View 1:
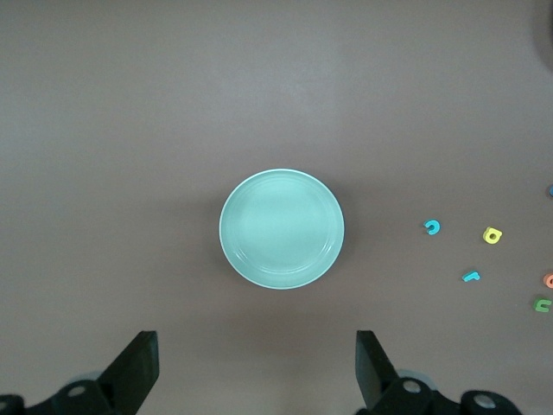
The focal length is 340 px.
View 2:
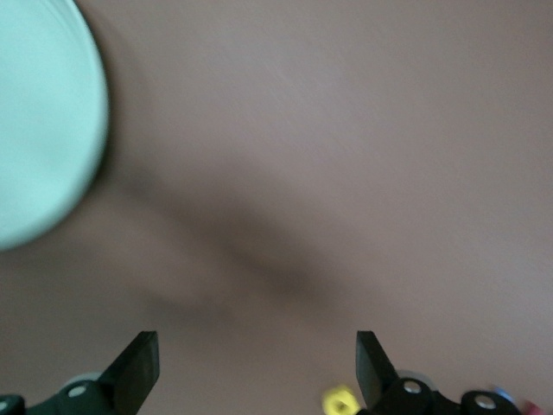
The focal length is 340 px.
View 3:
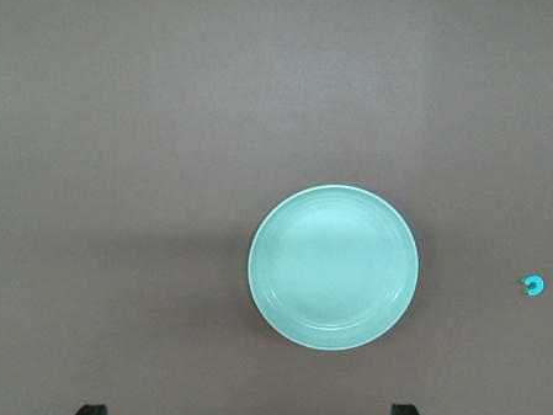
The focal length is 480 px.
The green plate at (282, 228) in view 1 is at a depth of 55 centimetres.
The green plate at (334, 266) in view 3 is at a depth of 57 centimetres.
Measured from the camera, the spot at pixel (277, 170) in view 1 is 51 centimetres away.
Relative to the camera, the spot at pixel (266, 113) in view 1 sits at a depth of 51 centimetres.
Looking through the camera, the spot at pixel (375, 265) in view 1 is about 57 centimetres away.
